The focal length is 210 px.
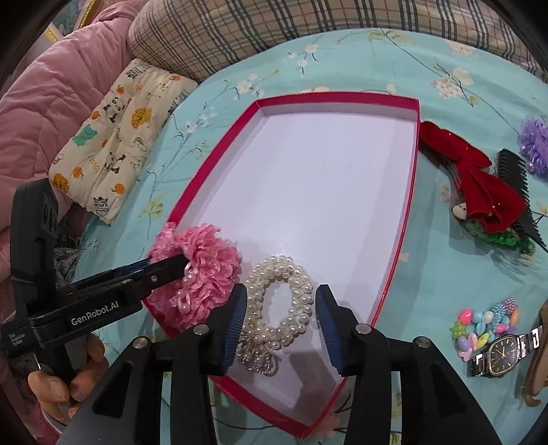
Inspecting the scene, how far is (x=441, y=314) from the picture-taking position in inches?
4.04

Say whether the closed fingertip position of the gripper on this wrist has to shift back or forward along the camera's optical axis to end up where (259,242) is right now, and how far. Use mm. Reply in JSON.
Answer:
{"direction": "forward", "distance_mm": 50}

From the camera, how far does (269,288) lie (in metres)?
0.154

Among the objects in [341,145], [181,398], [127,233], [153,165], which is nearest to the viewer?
[181,398]

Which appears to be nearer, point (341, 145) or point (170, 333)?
point (170, 333)

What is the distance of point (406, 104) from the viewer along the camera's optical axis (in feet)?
0.504

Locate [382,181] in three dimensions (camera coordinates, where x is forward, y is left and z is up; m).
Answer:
(0.155, -0.085, 0.044)

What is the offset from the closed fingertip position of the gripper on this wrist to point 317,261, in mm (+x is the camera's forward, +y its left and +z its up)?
(21, -27, 19)

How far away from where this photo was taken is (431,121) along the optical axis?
0.159m

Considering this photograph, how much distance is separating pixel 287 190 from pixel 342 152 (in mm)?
65

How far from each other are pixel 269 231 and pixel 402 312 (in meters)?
0.121

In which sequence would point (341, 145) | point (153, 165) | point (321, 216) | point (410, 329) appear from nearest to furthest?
point (410, 329) < point (321, 216) < point (341, 145) < point (153, 165)

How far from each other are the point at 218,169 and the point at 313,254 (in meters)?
0.160

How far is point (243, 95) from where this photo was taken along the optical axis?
0.298 m

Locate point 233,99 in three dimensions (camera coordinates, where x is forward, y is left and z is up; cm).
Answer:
(30.7, 7.6, 23.6)

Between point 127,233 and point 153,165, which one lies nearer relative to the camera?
point 127,233

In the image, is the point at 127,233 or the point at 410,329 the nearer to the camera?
the point at 410,329

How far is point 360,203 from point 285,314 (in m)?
0.100

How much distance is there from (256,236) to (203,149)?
19.9cm

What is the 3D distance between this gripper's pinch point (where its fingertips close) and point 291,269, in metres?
0.026

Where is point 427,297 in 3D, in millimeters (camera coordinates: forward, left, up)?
(111, -99, -41)

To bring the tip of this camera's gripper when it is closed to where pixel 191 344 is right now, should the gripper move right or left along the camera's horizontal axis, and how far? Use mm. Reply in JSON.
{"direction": "left", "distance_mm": 31}

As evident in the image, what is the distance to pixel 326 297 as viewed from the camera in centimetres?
10.7

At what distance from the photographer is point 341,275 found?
0.139 meters

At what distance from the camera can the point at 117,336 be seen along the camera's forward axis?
205 millimetres

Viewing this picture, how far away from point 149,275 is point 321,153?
18.3 centimetres

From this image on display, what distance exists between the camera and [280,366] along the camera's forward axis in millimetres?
127
